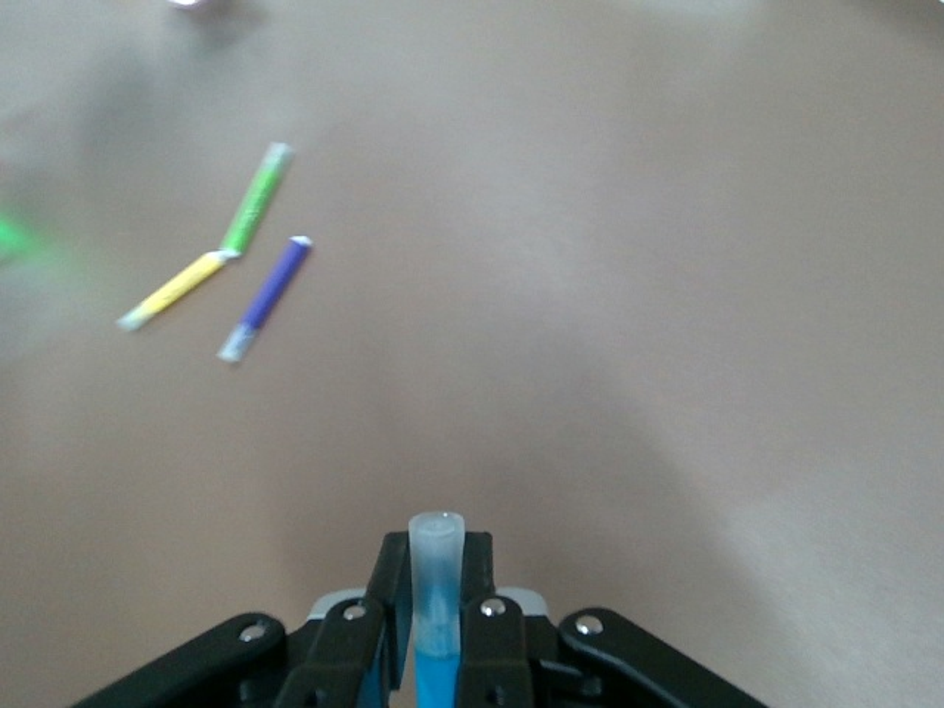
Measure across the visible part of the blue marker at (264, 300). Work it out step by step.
Real size ≈ 13.4 cm
Opposite edges: (227, 360), (305, 237)
Apparent size = √((305 − 227)² + (360 − 237)²) = 146 px
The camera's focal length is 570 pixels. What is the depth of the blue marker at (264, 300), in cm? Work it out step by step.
Distance = focal length × real size / apparent size = 570 × 13.4 / 146 = 52.3 cm
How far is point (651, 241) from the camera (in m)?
0.404
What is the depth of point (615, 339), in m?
0.389
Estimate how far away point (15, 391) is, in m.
0.651
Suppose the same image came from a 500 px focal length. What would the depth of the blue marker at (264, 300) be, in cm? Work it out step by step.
Distance = focal length × real size / apparent size = 500 × 13.4 / 146 = 45.9 cm
